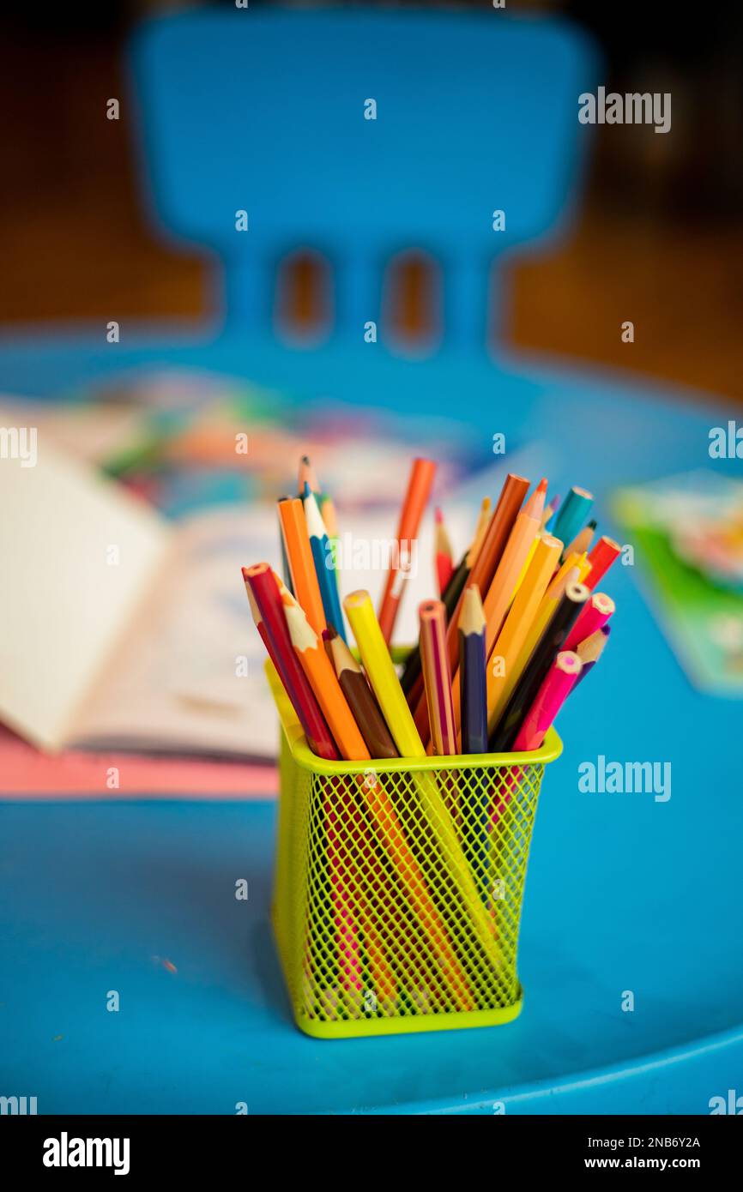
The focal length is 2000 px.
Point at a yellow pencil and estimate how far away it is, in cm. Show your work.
Position in the image: (415, 748)
Edge pixels: (351, 593), (494, 962)
Apparent size = √((494 - 351)² + (962 - 593)²) = 396 px
Actual size ≈ 14.1 cm
Depth = focal length · actual size / apparent size = 2000 · 14.1 / 396 = 71.2 cm
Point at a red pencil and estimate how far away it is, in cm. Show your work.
Position in the image: (287, 658)
Edge pixels: (254, 565), (328, 761)
Apparent size = √((328 - 254)² + (761 - 565)²) = 210 px
Actual size ≈ 7.4 cm
Depth = focal length · actual size / apparent size = 2000 · 7.4 / 210 = 70.5 cm
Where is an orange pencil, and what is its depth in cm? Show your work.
Position in the image: (482, 582)
Edge pixels: (419, 734), (520, 477)
Apparent size = √((520 - 419)² + (734 - 477)²) = 276 px
Actual size ≈ 10.2 cm
Depth = focal length · actual size / apparent size = 2000 · 10.2 / 276 = 73.9 cm
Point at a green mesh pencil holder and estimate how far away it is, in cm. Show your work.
Position in the image: (402, 885)
Edge pixels: (391, 1032), (409, 760)
Apparent size = √((409 - 391)² + (1032 - 760)²) = 273 px
Actual size ≈ 10.0 cm
Depth = focal length · actual size / apparent size = 2000 · 10.0 / 273 = 73.3 cm
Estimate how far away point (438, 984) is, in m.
0.743
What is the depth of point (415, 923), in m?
0.736
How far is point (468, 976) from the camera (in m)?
0.743
